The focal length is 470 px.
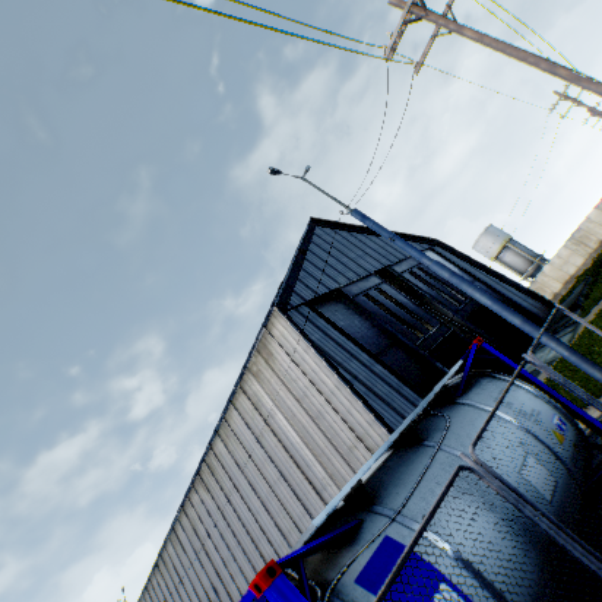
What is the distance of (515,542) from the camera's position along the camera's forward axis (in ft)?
18.1

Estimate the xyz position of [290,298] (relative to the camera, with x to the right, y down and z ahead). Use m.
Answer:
(-0.63, -0.03, 24.61)

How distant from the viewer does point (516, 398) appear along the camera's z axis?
8214 mm

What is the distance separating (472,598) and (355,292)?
23.9m

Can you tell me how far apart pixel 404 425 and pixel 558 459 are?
2680mm

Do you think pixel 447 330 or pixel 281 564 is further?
pixel 447 330

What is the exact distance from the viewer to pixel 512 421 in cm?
697

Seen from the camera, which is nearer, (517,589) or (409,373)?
(517,589)

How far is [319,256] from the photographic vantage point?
30.4 metres

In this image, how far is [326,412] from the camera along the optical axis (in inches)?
839

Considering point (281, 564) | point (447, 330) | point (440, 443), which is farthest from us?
point (447, 330)

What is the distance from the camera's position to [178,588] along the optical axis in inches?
1352

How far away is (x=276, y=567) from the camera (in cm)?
406

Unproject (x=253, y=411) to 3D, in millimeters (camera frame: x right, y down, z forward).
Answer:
(-2642, 6125, 25270)

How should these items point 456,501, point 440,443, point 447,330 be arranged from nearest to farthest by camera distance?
point 456,501 < point 440,443 < point 447,330

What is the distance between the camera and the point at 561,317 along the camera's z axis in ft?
106

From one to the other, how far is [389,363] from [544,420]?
54.9 ft

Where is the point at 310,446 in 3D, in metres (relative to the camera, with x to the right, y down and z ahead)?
(0.42, 7.06, 22.31)

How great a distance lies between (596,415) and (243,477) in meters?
19.9

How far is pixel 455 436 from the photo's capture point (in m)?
6.92

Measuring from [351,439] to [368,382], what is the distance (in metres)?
2.79

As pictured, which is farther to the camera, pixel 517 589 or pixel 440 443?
pixel 440 443

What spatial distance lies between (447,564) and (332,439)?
55.0 feet
